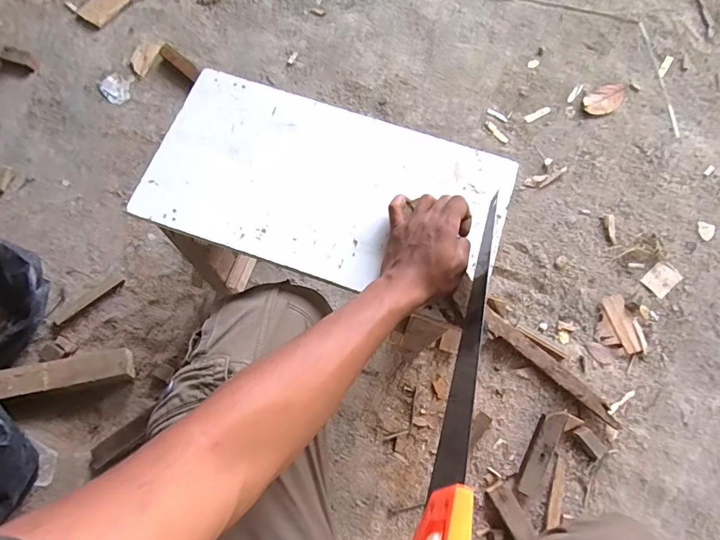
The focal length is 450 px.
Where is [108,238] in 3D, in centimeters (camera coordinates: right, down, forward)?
(-42.8, -5.4, 76.0)

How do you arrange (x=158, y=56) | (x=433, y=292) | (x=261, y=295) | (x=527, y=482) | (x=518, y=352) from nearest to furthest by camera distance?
1. (x=433, y=292)
2. (x=261, y=295)
3. (x=527, y=482)
4. (x=518, y=352)
5. (x=158, y=56)

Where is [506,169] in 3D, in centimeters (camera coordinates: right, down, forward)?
(18.0, -12.3, 54.8)

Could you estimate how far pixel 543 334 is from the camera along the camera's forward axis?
74.8 cm

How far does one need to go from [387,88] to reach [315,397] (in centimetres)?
73.8

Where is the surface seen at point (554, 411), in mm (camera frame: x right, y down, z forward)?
(305, 222, 700)

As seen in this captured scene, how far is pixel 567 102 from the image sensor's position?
0.913 m

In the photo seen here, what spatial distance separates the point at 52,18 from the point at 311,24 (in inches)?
20.66

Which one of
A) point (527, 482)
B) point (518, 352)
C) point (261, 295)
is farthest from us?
point (518, 352)

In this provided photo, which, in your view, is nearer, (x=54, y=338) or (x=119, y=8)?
(x=54, y=338)

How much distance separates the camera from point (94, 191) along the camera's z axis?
2.593 ft

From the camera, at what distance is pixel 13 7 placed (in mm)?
905

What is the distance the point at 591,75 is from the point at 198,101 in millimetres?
807

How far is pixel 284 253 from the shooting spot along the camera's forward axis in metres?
0.509

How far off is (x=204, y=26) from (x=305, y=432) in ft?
3.005

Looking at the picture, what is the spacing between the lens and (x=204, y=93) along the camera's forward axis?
1.855 ft

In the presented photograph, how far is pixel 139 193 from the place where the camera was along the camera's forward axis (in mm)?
526

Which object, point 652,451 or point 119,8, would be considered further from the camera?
point 119,8

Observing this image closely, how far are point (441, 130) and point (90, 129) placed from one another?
0.665 meters

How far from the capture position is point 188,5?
94.3 cm

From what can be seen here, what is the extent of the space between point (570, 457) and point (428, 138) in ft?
1.718

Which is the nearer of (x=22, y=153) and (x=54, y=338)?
(x=54, y=338)

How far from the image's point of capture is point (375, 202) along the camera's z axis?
533 millimetres
